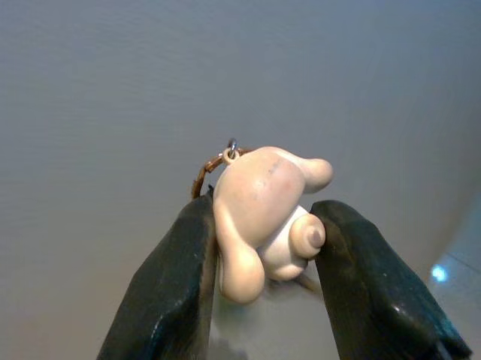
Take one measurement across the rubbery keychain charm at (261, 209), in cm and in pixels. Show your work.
True size ≈ 4.5 cm
Opposite edges: (251, 301), (269, 146)
Apparent size = √((269 - 251)² + (301 - 146)²) = 156 px
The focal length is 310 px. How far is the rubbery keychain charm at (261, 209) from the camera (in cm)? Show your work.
Distance = focal length · true size / apparent size = 310 · 4.5 / 156 = 8.9 cm
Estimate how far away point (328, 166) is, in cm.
10.0
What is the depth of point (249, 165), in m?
0.088
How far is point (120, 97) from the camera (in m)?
0.179
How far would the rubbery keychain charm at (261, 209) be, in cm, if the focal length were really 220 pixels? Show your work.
Distance = focal length · true size / apparent size = 220 · 4.5 / 156 = 6.3 cm
